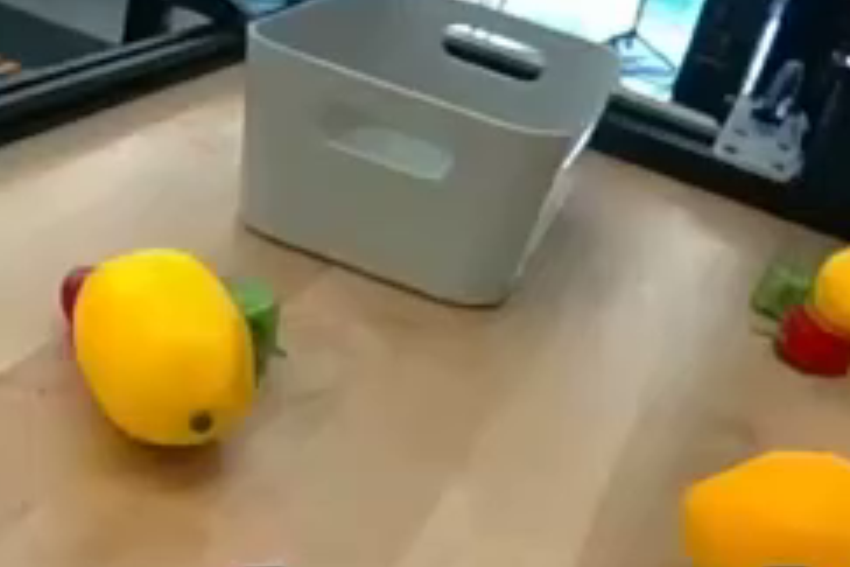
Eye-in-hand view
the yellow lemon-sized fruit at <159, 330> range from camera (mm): 321
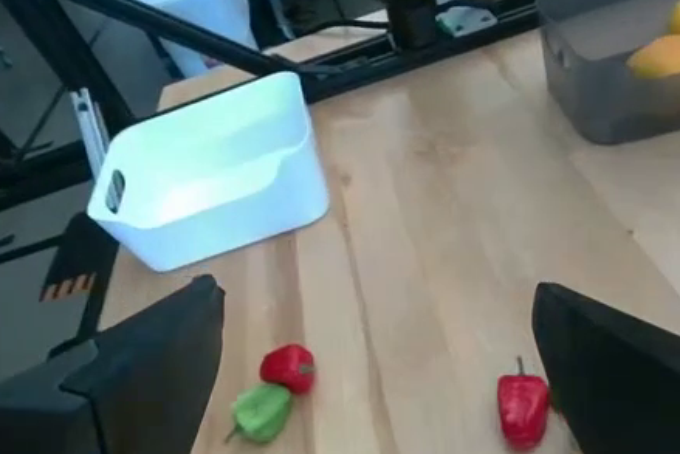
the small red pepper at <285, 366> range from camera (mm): 319
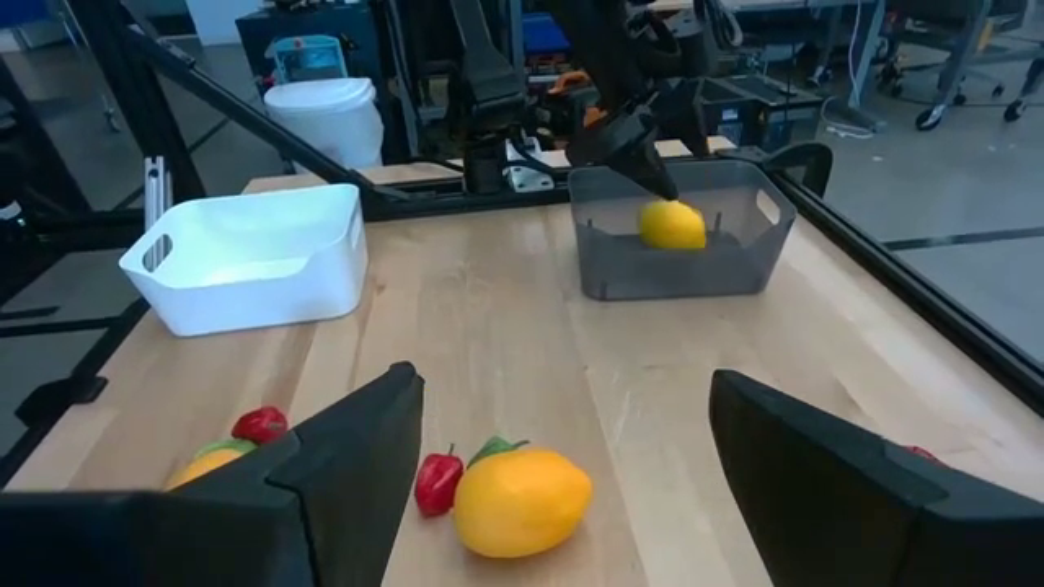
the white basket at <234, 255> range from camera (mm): 575
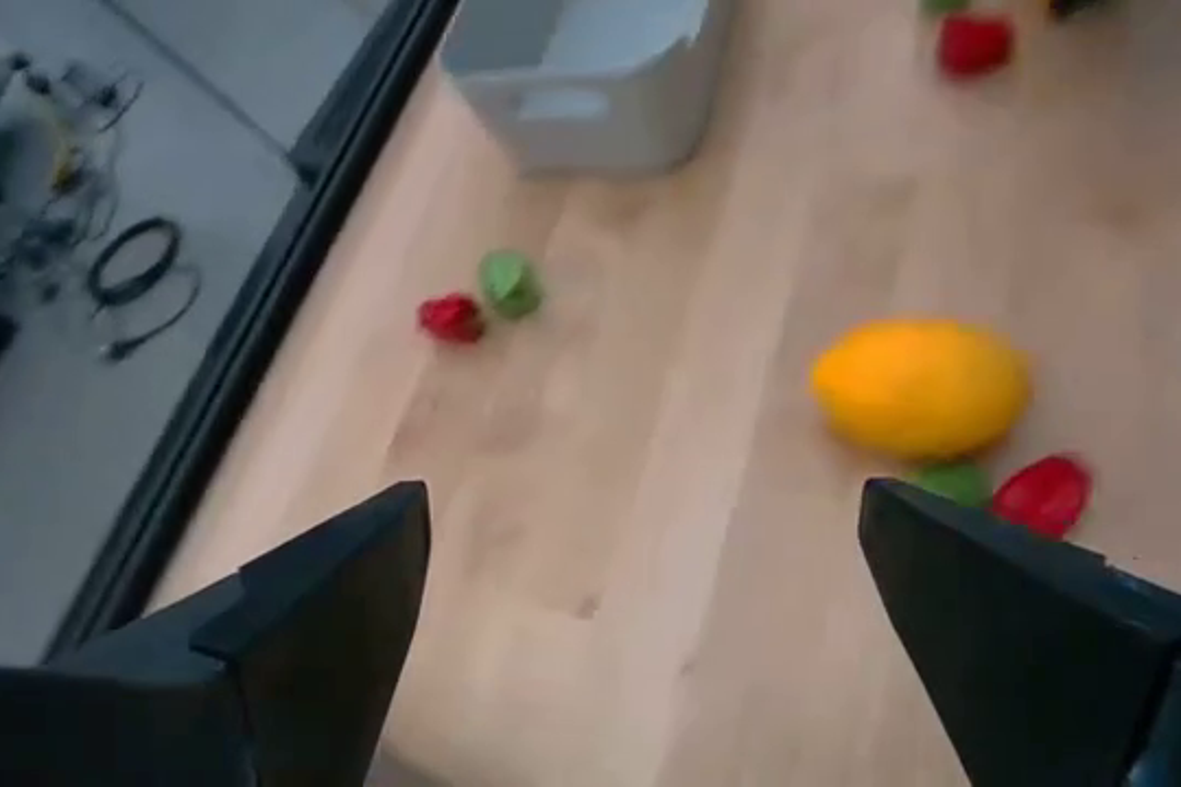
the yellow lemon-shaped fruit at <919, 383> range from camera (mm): 259
